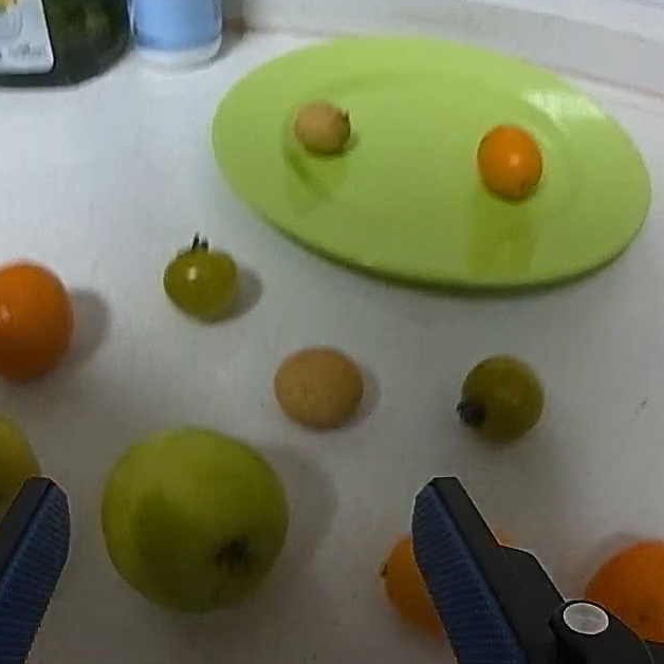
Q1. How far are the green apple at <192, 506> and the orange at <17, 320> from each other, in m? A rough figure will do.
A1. Somewhere around 0.10 metres.

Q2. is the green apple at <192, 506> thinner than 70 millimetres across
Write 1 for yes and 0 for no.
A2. 1

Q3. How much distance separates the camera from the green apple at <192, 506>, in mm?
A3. Estimated at 149 millimetres.

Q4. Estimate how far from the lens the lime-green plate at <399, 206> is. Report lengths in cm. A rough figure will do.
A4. It's roughly 29 centimetres from the lens.

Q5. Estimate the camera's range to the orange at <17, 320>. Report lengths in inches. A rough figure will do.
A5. Close to 8 inches.

